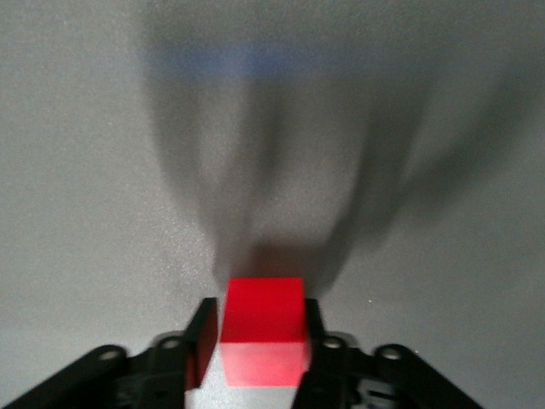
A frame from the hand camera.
the spot at pixel x=127, y=236 z distance from camera = 147 millimeters
depth of the spot at pixel x=370, y=261 = 149 millimeters
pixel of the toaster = Not visible
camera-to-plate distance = Plate not visible
red cube position in the image = x=262, y=336
